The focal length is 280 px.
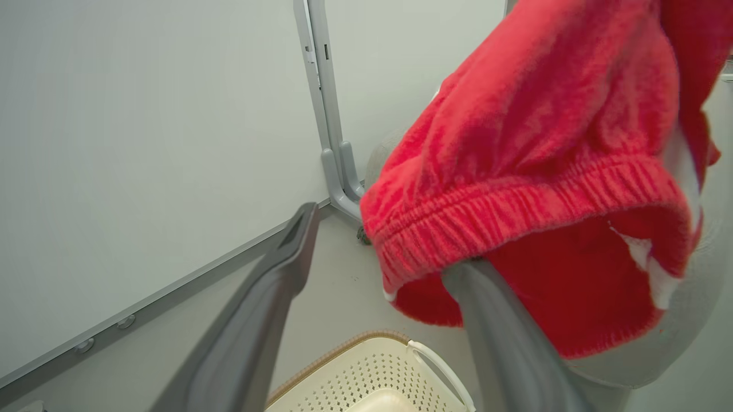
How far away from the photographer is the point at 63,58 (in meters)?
0.397

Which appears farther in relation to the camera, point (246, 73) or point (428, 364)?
point (246, 73)

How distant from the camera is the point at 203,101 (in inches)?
21.77

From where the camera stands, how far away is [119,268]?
54.9cm

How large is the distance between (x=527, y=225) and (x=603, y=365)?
0.421m

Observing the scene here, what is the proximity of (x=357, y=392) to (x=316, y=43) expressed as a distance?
0.734m

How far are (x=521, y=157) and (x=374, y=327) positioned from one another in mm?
575

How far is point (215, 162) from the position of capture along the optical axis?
0.608 meters

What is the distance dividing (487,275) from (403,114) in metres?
0.944

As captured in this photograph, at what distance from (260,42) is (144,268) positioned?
0.543m

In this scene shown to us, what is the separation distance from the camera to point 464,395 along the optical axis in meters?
0.329

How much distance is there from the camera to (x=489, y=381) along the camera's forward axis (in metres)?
0.062

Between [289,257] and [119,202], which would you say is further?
[119,202]

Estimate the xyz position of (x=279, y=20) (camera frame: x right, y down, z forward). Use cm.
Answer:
(-18.8, -38.4, 59.8)

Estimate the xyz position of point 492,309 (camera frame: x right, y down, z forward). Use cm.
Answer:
(3.1, 2.7, 6.8)

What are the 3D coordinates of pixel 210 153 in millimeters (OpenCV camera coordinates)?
(-335, -95, 596)

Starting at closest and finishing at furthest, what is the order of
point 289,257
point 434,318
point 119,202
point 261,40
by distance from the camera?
point 289,257
point 434,318
point 119,202
point 261,40

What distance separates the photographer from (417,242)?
87mm

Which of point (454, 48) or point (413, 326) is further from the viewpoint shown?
point (454, 48)

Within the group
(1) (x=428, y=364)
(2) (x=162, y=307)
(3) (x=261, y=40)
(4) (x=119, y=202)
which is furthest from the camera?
(2) (x=162, y=307)

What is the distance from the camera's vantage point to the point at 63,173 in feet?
1.451

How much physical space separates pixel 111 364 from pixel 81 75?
0.571 metres

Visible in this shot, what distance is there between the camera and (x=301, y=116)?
2.336 ft
